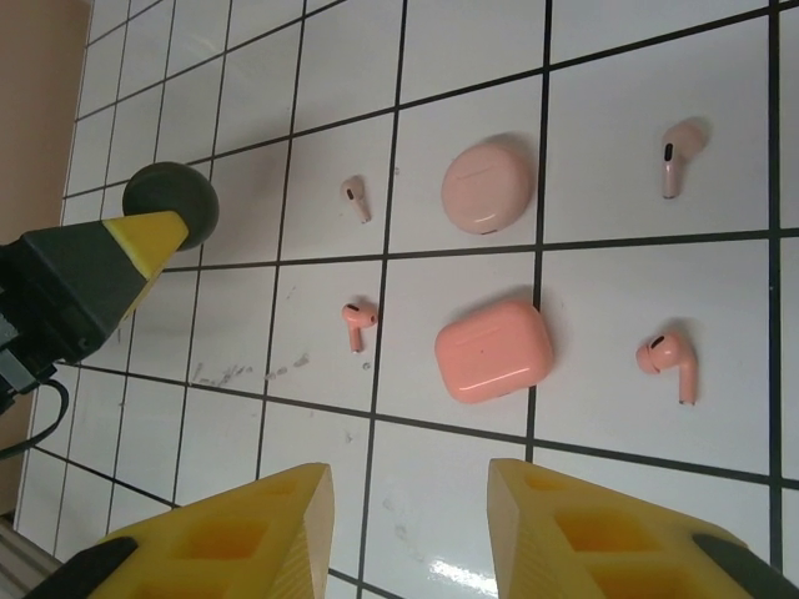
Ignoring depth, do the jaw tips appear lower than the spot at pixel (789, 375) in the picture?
Yes.

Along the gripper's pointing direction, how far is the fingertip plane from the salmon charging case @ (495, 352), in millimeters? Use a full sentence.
In the gripper's forward direction, the gap from the tips to the salmon charging case @ (495, 352) measures 141 mm.

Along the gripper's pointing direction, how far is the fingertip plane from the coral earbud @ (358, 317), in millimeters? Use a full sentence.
In the gripper's forward direction, the gap from the tips to the coral earbud @ (358, 317) measures 204 mm.

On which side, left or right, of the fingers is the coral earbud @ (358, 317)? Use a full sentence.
To grasp the coral earbud @ (358, 317), the jaws have to slide left.

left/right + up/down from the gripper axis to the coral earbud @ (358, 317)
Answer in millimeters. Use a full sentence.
Aligning the claw with the coral earbud @ (358, 317) in the gripper frame takes 28 mm left and 72 mm down.

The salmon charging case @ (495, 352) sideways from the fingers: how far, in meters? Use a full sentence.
To line the gripper up with the salmon charging case @ (495, 352), it needs to move 0.04 m right.

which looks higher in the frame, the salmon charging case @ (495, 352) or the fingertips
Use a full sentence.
In the frame, the salmon charging case @ (495, 352) appears higher than the fingertips.

